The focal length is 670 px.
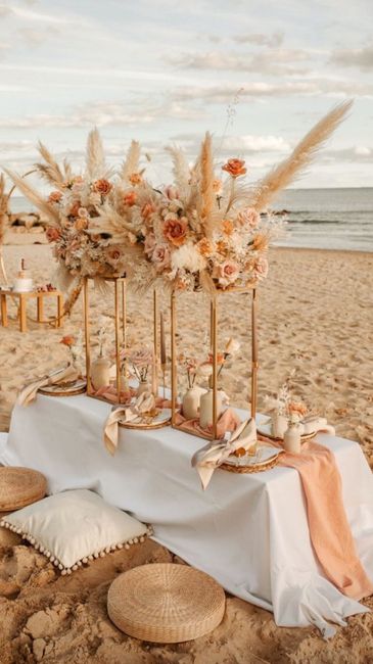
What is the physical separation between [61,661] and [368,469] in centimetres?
206

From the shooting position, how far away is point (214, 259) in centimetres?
346

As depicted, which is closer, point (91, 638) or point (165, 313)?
point (91, 638)

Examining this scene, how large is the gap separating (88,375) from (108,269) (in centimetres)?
88

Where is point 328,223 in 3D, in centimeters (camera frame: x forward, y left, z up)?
(3741, -796, 610)

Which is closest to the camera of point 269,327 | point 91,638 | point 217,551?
point 91,638

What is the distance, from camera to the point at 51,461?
4.88m

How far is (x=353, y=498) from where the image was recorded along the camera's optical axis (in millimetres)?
3945

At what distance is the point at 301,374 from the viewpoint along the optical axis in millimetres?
7551

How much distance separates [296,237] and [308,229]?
13.2 ft

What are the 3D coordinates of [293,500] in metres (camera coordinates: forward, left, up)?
(3.50, -0.56, -0.88)

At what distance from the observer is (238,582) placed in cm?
353

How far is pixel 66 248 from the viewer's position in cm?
433

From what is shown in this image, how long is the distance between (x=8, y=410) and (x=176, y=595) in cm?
359

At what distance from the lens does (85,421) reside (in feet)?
14.7

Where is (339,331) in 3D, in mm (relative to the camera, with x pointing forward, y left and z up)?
(9922, -2279, 8)

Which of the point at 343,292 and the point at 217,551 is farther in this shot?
the point at 343,292

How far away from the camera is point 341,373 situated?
7.63 meters

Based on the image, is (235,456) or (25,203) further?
(25,203)

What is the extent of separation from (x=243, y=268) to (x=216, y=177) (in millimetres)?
501

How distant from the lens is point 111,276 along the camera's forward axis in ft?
14.3

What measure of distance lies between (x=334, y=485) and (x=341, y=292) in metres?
10.3

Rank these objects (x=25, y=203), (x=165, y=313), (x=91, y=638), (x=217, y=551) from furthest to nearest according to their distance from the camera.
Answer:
(x=25, y=203) > (x=165, y=313) > (x=217, y=551) > (x=91, y=638)
